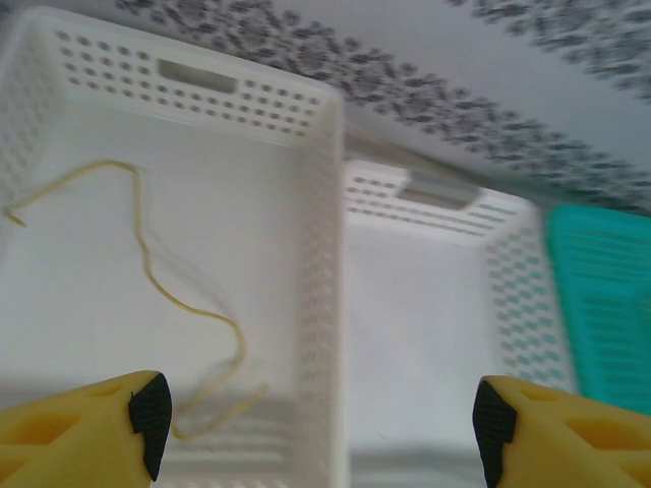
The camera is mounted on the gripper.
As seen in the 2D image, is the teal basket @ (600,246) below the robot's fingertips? no
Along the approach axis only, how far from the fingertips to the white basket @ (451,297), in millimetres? about 280mm
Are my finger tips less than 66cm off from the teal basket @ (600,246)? yes
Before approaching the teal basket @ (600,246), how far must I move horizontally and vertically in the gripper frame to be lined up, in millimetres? 295mm right, then 111mm down
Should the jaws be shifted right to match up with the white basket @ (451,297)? yes
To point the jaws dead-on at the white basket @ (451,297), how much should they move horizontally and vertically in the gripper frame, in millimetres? 134mm right, then 156mm down
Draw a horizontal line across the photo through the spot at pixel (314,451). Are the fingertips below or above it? above
